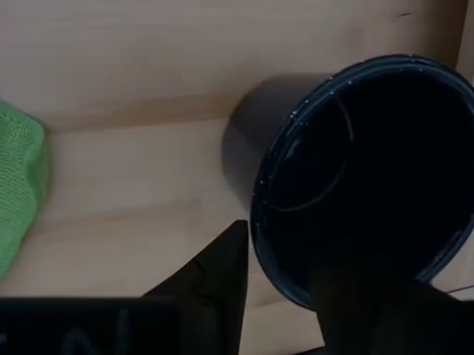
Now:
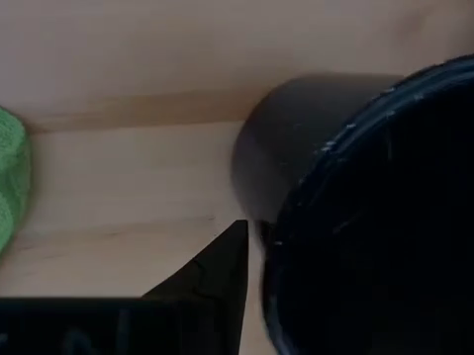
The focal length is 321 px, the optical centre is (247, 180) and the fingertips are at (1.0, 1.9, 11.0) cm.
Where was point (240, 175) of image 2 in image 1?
[228, 163]
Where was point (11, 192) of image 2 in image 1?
[35, 183]
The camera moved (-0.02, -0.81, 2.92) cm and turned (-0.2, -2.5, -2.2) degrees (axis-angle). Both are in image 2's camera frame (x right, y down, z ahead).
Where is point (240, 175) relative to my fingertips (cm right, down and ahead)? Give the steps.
Match in image 1: (228, 163)
Lens distortion: small
With the camera's turn undone = (228, 163) rotated by (0.2, 2.5, 2.2) degrees = (243, 161)
Parallax in y = 161 - 175 = -14 px
Pixels from centre = 161 - 180 = -19 px
Depth = (focal length * move down - pixels from centre * move ahead) / parallax = (321 * (-0.81) - (-19) * 2.92) / (-14) = (-260.01 - (-55.48)) / (-14) = -204.53 / (-14) = 14.6 cm
Right of the camera = (x - centre x) * depth / focal length = (240 - 247) * 14.6 / 321 = -0.3 cm
Down from the camera = (y - centre y) * depth / focal length = (175 - 180) * 14.6 / 321 = -0.2 cm
From the fingertips = (right, down, depth) - fingertips = (-0.3, -0.2, 14.6) - (1.0, 1.9, 11.0) = (-1.3, -2.1, 3.6) cm
Between the fingers? no
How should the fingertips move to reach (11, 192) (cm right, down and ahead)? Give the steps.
Match in image 1: (35, 183)
Lens distortion: small
With the camera's turn undone = (35, 183) rotated by (0.2, 2.5, 2.2) degrees = (55, 174)
Parallax in x = 55 - 11 = 44 px
Pixels from centre = 55 - 247 = -192 px
Depth = (focal length * move right - pixels from centre * move ahead) / parallax = (321 * (-0.02) - (-192) * 2.92) / 44 = (-6.42 - (-560.64)) / 44 = 554.22 / 44 = 12.6 cm
Right of the camera = (x - centre x) * depth / focal length = (11 - 247) * 12.6 / 321 = -9.3 cm
Down from the camera = (y - centre y) * depth / focal length = (192 - 180) * 12.6 / 321 = 0.5 cm
From the fingertips = (right, down, depth) - fingertips = (-9.3, 0.5, 12.6) - (1.0, 1.9, 11.0) = (-10.3, -1.4, 1.6) cm
Between the fingers? no
